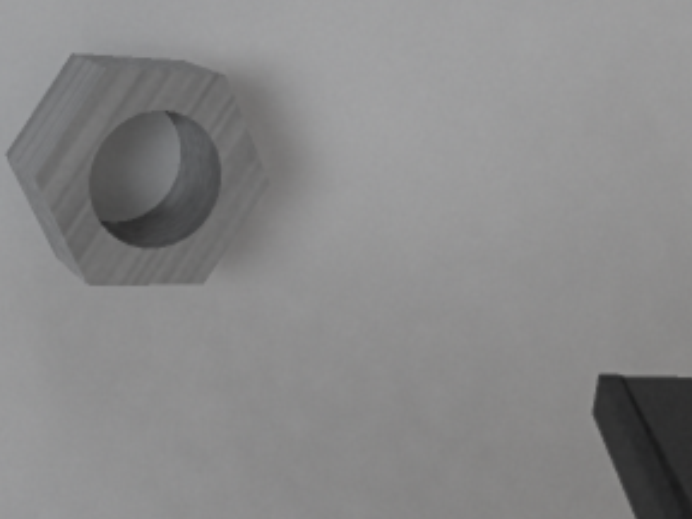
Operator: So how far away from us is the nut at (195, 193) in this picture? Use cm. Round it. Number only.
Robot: 17
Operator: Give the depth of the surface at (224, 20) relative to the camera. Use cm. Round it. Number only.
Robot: 18
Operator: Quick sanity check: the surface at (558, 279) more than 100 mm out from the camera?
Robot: Yes.
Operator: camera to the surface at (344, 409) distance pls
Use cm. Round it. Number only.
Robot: 20
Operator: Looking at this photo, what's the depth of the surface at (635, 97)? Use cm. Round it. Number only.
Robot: 21
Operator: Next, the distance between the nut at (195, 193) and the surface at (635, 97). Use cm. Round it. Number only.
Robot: 7
